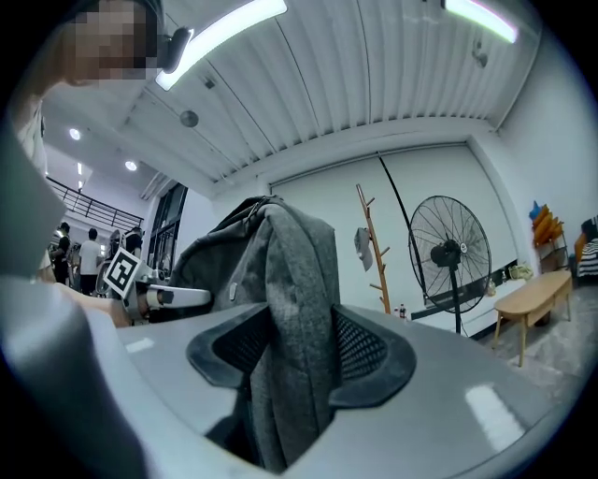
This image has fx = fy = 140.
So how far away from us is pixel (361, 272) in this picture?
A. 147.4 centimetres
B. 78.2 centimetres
A

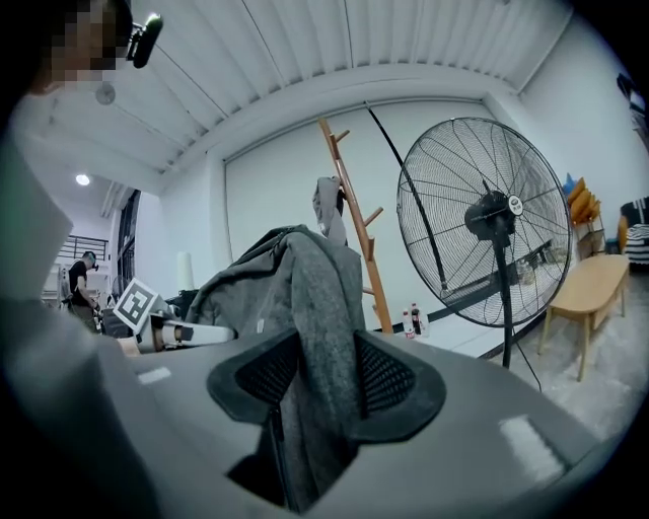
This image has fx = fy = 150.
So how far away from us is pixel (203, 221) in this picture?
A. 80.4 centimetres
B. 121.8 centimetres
B

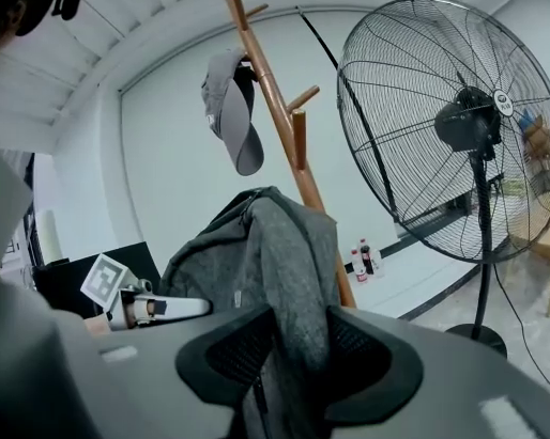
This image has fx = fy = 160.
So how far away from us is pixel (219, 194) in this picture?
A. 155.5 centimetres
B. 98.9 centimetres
B

